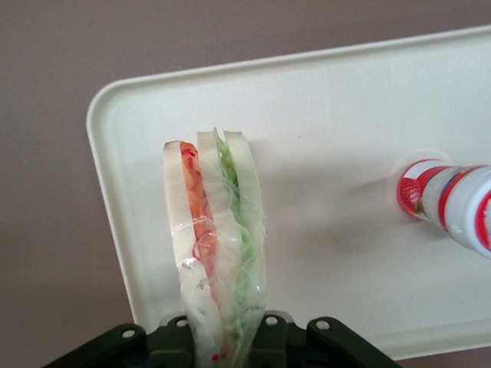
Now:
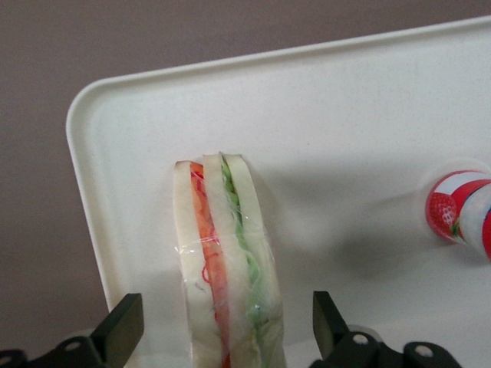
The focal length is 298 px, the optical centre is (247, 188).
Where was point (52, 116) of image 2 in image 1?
[72, 113]
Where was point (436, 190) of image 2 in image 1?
[405, 176]
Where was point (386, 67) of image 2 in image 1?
[364, 72]
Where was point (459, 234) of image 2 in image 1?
[422, 211]
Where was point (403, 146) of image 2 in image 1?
[378, 139]
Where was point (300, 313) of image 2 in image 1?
[292, 283]
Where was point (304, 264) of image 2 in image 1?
[296, 241]
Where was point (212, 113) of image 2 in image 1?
[217, 111]
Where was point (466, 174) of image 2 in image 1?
[428, 162]
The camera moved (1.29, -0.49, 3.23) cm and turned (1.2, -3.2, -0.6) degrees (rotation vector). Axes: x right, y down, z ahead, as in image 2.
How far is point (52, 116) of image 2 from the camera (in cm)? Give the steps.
In image 1: (72, 113)
Lens distortion: small
With the camera's turn undone = (72, 113) rotated by (-1.2, 3.2, 0.6) degrees = (95, 120)
Parallax in x = 95 - 52 = 43 px
Pixels from centre = 95 - 247 = -152 px
Depth = (focal length * move right - pixels from centre * move ahead) / parallax = (298 * 1.29 - (-152) * 3.23) / 43 = (384.42 - (-490.96)) / 43 = 875.38 / 43 = 20.4 cm
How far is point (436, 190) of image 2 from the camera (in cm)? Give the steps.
In image 1: (405, 176)
Lens distortion: small
With the camera's turn undone = (405, 176) rotated by (-1.2, 3.2, 0.6) degrees = (427, 184)
Parallax in x = 427 - 436 = -9 px, too small to triangulate
Depth: about 19.7 cm
